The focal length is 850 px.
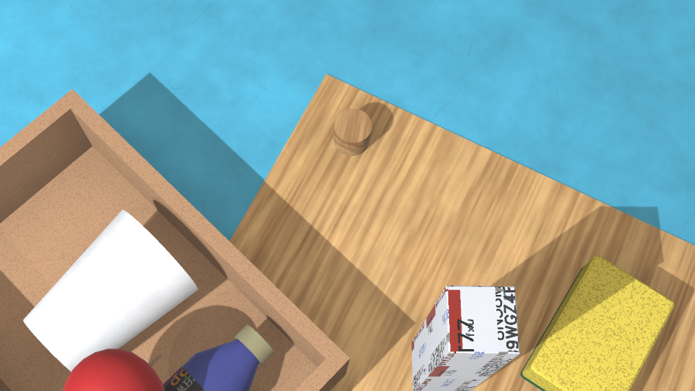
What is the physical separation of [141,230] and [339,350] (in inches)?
6.56

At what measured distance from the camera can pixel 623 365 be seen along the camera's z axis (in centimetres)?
64.8

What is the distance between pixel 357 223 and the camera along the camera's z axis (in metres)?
0.717

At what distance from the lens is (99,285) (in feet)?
1.992

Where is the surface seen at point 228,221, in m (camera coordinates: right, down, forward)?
(-0.100, 0.022, 0.714)

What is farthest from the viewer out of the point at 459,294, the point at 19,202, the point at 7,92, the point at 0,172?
the point at 7,92

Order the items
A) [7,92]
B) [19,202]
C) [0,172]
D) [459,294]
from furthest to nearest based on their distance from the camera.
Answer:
[7,92] > [19,202] > [0,172] > [459,294]

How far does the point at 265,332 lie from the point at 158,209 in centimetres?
13.5

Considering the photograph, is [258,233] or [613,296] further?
[258,233]

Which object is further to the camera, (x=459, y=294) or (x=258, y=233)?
(x=258, y=233)

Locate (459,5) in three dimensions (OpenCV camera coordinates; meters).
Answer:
(0.105, -0.177, 0.797)

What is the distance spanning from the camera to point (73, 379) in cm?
55.9

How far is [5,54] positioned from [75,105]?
146 mm

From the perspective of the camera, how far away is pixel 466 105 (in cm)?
76.2

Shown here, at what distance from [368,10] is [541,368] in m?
0.359

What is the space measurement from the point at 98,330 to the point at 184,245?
117 mm

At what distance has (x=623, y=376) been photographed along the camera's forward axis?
2.115 ft

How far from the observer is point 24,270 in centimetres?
68.8

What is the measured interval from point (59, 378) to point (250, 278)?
17.7 cm

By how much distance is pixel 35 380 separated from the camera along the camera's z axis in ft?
2.159

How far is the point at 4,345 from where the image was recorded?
0.666 m

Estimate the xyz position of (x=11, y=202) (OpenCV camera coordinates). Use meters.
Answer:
(-0.272, 0.006, 0.691)

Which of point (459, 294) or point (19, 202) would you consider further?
point (19, 202)
